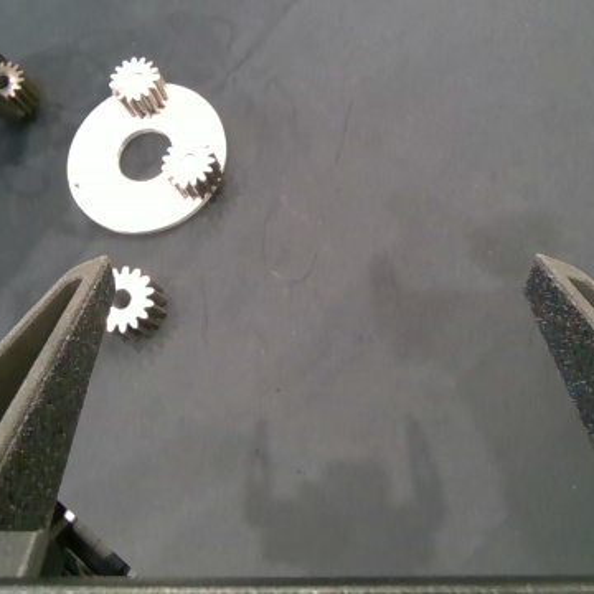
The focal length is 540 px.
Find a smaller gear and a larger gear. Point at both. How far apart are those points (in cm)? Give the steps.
Smaller gear: pixel (137, 83), depth ≈ 44.2 cm
Larger gear: pixel (9, 81), depth ≈ 46.5 cm
Difference in the image plane ≈ 11.9 cm
Depth difference = 46.5 - 44.2 = 2.3 cm
Distance = √(difference in the image plane² + depth difference²) = √(11.9² + 2.3²) = 12.1 cm
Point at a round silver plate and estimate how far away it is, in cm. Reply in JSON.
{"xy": [137, 207], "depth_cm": 43.9}
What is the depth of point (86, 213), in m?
0.453
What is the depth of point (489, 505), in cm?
35.2
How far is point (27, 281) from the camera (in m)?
0.445
